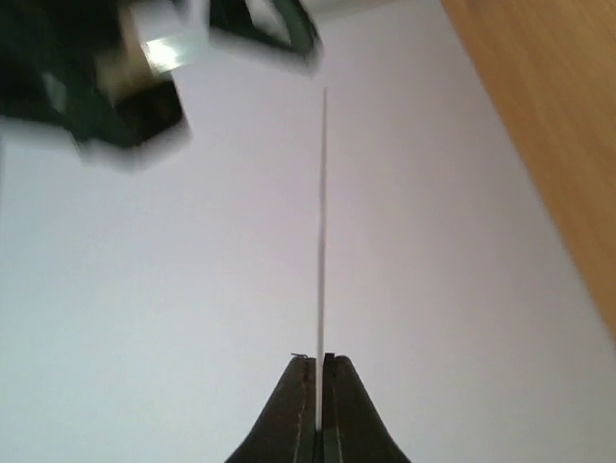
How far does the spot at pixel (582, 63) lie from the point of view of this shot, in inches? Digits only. 18.8
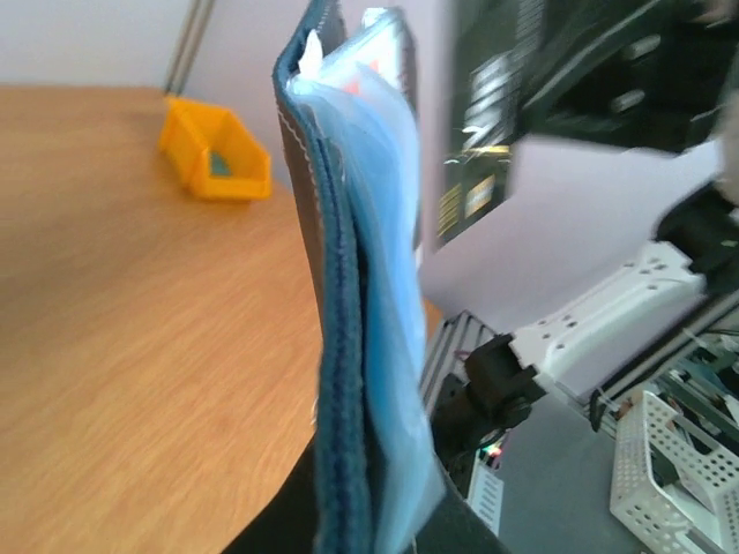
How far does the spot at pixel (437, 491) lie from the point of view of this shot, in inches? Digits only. 2.4
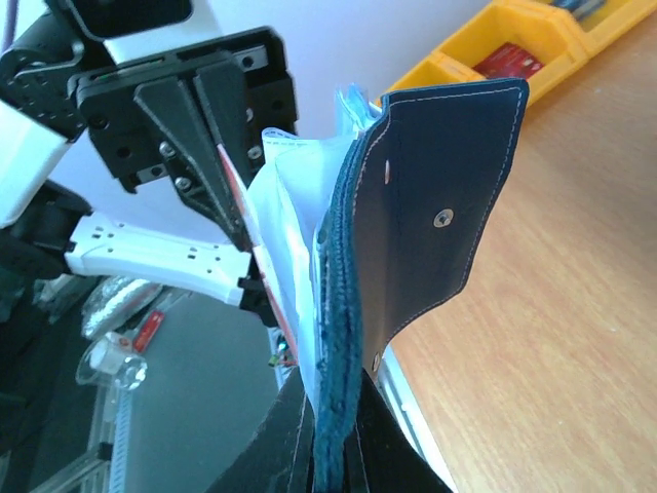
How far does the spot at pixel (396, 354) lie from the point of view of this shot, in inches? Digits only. 19.1
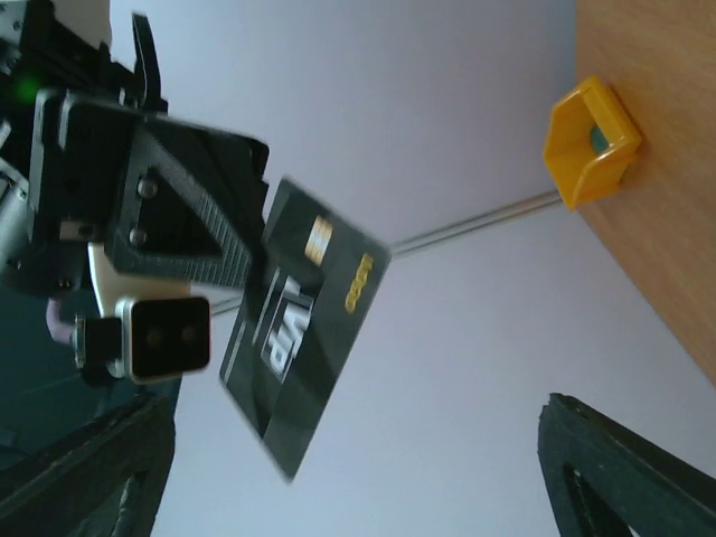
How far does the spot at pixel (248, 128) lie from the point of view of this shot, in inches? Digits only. 31.1
